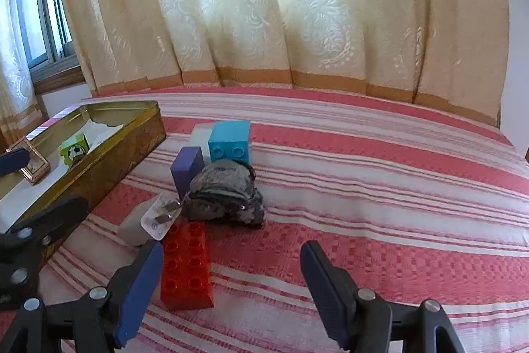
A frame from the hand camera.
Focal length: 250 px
> From the purple block at (186, 166), in which camera directions and by how much does the blue block at (228, 140) lie? Left/right, up/down, forward/back please.
Right: 36 mm; up: 18 mm; back: 21 mm.
> Is the width of the blue block at (228, 140) too great for fingers that open to 20 mm?
Yep.
